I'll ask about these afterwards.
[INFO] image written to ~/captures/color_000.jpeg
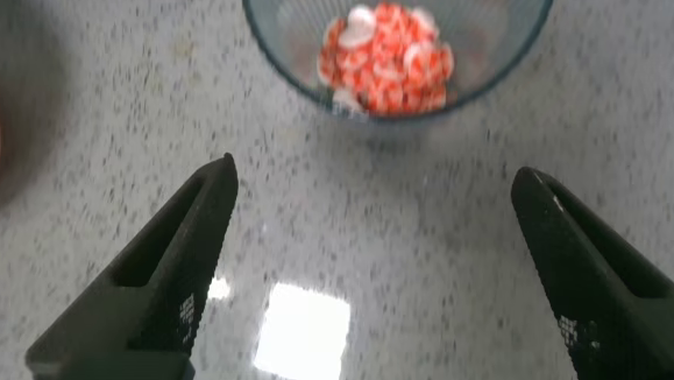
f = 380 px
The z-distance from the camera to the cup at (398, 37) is 7.2 inches.
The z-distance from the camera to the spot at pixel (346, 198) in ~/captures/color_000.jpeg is 8.2 inches.
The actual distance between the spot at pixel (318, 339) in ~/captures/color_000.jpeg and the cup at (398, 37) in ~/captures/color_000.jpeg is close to 6.5 inches.
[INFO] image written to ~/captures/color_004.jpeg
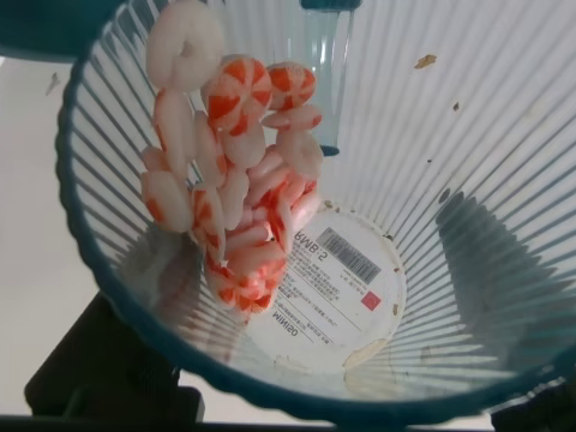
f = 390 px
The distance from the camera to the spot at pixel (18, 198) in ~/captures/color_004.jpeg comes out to 13.1 inches.
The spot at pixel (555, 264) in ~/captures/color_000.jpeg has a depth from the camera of 3.8 inches.
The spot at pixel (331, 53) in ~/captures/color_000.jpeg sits 7.4 inches from the camera.
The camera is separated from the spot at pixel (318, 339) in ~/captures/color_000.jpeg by 8.3 inches.
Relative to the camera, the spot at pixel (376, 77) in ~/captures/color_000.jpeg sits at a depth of 7.2 inches.
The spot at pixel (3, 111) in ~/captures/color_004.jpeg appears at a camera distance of 13.0 inches.
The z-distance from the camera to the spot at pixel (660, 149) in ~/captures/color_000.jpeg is 7.6 inches.
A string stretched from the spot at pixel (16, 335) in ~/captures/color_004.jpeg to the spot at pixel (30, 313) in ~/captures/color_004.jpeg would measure 0.9 inches.
